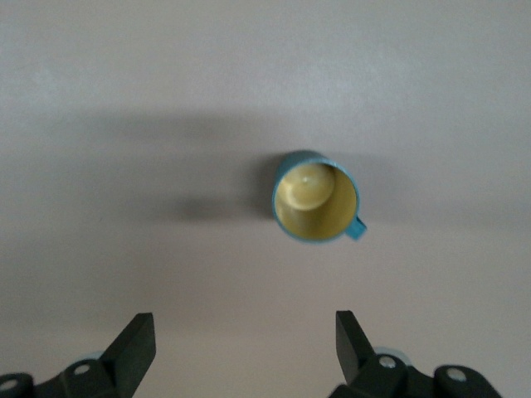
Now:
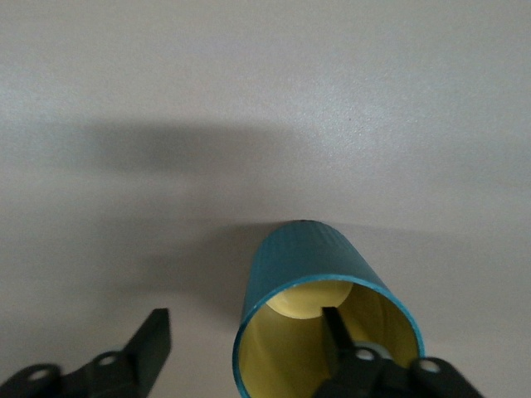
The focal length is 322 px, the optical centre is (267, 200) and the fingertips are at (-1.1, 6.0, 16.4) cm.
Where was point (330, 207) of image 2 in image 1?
[319, 142]
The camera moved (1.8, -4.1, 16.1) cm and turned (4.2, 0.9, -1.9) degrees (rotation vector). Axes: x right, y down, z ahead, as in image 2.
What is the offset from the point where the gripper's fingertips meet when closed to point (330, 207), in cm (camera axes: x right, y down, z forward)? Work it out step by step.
In image 1: (319, 142)
Lens distortion: small
Corrected for the turn = (319, 142) rotated by (-4.2, -0.9, 1.9) degrees = (315, 168)
Shift in y = 168 - 207 = -39 px
Pixels from centre = 168 - 200 = -32 px
Depth = (focal length * move down - pixels from centre * move ahead) / shift = (322 * (-4.1) - (-32) * 16.1) / (-39) = (-1320.2 - (-515.2)) / (-39) = -805 / (-39) = 20.6 cm
Right of the camera = (x - centre x) * depth / focal length = (330 - 267) * 20.6 / 322 = 4.0 cm
Down from the camera = (y - centre y) * depth / focal length = (207 - 200) * 20.6 / 322 = 0.4 cm
Offset = (right, down, depth) - fingertips = (4.0, 0.4, 20.6) - (-1.1, 6.0, 16.4) = (5.1, -5.6, 4.2) cm
Is that point where the fingertips would close? no
